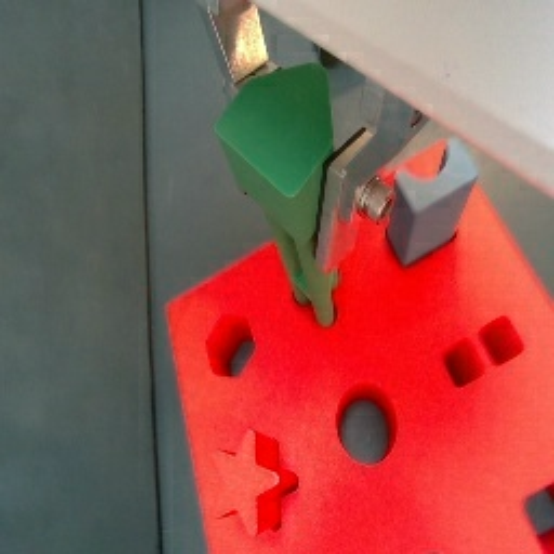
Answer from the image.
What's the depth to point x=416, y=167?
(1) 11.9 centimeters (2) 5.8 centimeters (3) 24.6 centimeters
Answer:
3
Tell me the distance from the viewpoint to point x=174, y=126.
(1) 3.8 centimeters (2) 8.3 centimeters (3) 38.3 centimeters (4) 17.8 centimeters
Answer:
3
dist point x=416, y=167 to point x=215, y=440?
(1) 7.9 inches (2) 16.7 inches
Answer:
1
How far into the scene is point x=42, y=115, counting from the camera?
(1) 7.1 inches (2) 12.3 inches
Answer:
2
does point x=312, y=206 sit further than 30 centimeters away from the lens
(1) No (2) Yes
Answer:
1
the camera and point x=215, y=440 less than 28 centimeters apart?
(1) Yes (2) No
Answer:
1
